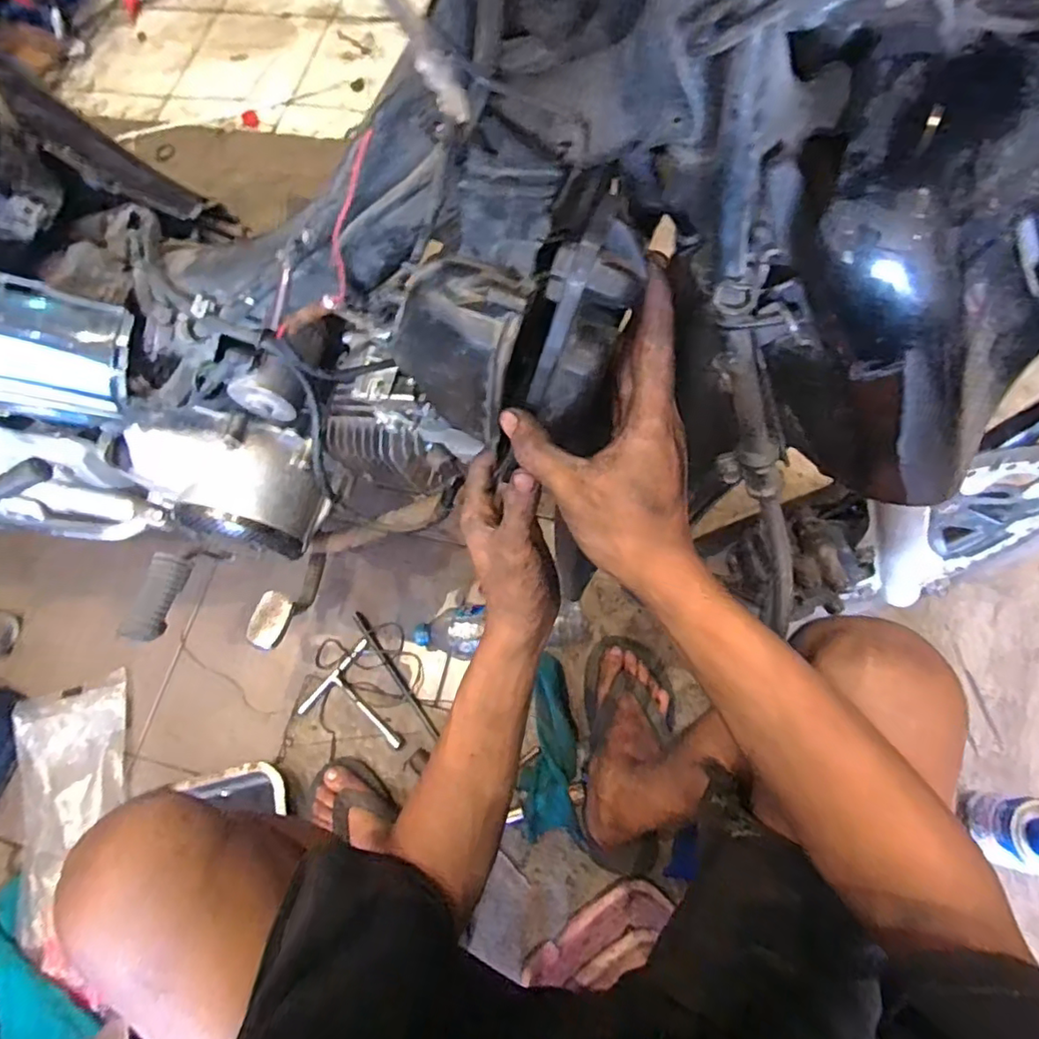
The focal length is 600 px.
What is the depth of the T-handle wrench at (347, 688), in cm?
84.8
